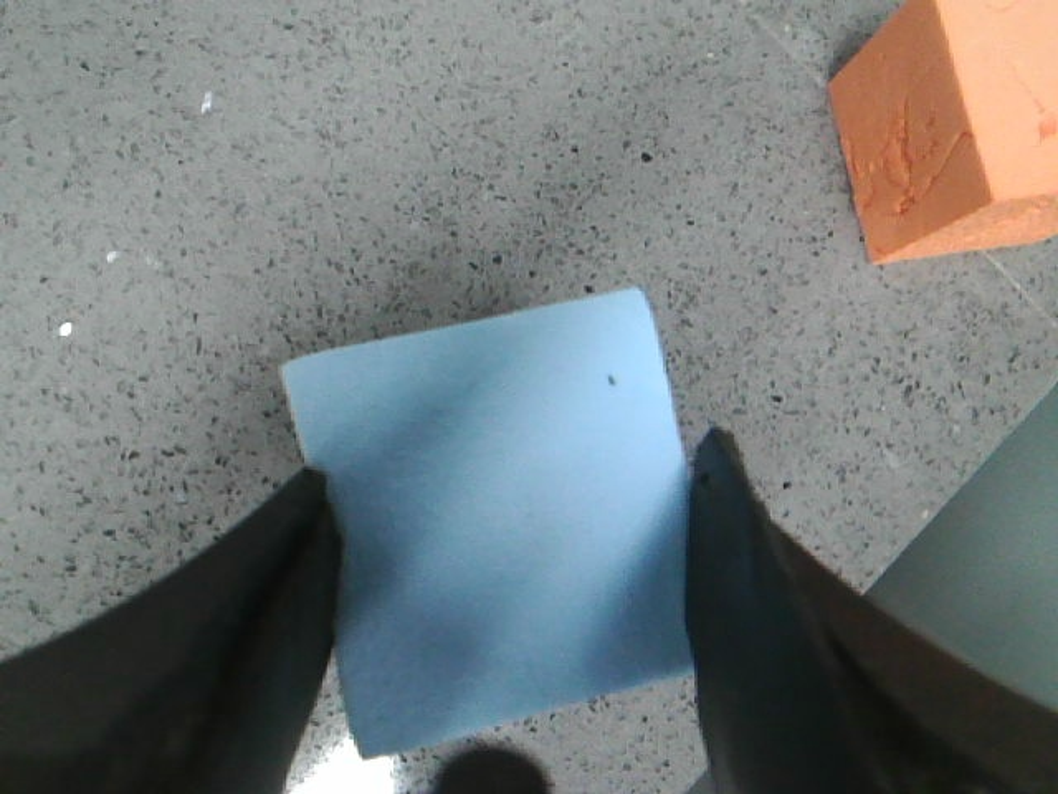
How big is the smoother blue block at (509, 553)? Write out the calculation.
Physical span ≈ 5.6 cm
Edges: (463, 325), (541, 709)
Apparent span = √((541 − 463)² + (709 − 325)²) = 392 px
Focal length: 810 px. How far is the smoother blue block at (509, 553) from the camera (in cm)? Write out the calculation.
Distance = focal length × physical span ÷ apparent span = 810 × 5.6 ÷ 392 = 11.6 cm
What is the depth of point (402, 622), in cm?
11.5
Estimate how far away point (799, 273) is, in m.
0.259
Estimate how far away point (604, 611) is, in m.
0.118
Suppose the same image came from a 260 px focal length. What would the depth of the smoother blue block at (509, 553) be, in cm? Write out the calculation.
Distance = focal length × physical span ÷ apparent span = 260 × 5.6 ÷ 392 = 3.7 cm
